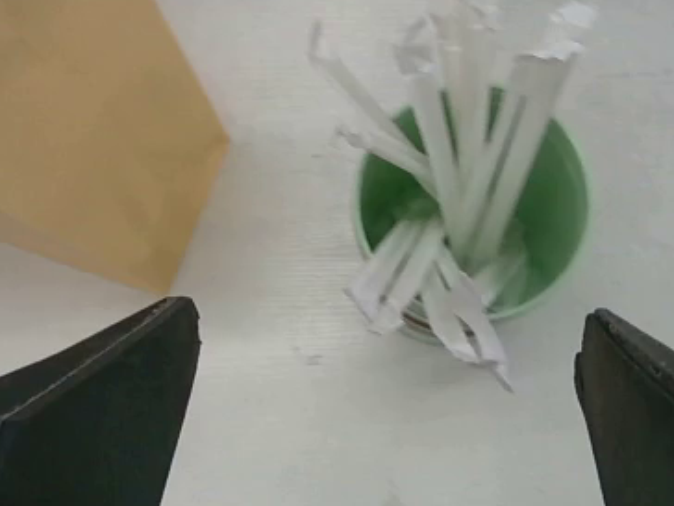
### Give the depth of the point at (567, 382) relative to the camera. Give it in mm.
440 millimetres

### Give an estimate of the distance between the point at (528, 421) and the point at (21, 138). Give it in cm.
32.0 centimetres

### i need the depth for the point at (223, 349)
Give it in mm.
461 millimetres

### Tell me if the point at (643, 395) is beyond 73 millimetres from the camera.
yes

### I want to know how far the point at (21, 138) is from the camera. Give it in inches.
10.4 inches

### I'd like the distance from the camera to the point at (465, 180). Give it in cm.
33.3 centimetres

